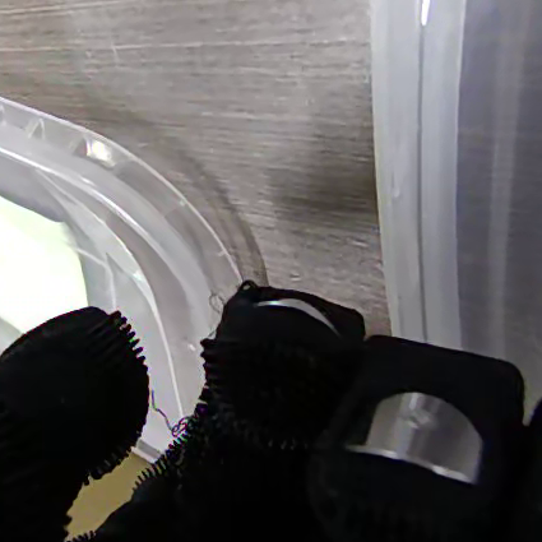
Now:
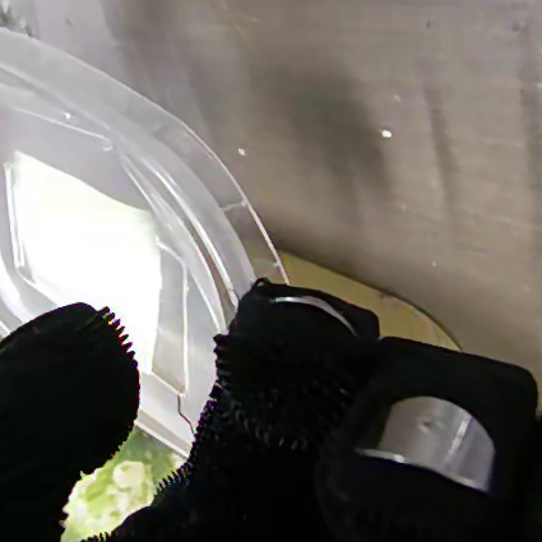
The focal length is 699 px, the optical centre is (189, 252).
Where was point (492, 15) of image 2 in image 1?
[261, 261]
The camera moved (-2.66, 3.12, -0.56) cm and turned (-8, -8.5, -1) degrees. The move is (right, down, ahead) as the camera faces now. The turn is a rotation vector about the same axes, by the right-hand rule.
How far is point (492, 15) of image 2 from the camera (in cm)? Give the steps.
Match in image 1: (261, 261)
Lens distortion: small
Corrected for the turn = (261, 261) rotated by (8, 8.5, 1) degrees = (370, 164)
Parallax in y = 164 - 15 = 149 px
Pixels from centre = 164 - 252 = -88 px
Depth = (focal length * move down - pixels from centre * move ahead) / parallax = (699 * 3.12 - (-88) * (-0.56)) / 149 = (2180.88 - 49.28) / 149 = 2131.6 / 149 = 14.3 cm
